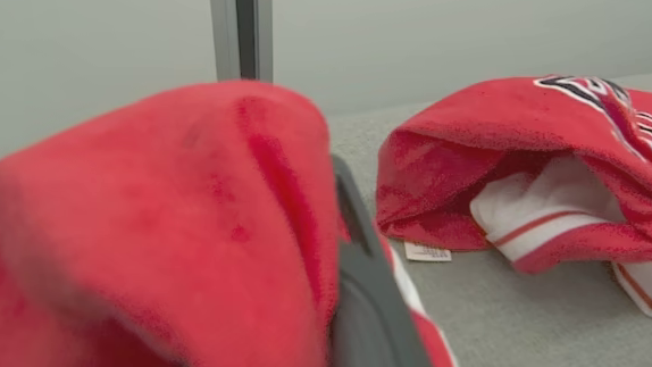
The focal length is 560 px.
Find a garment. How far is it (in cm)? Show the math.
Position in the image: (554, 167)
Opposite edges: (566, 259), (619, 87)
Span in the image = sqrt((619 - 566)**2 + (259 - 87)**2) = 180 px
Actual span ~ 8.5 cm
Depth = focal length * actual span / span in the image = 560 * 8.5 / 180 = 26.4 cm
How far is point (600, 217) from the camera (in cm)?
24.8
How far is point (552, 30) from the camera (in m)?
0.85
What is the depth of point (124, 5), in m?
0.63
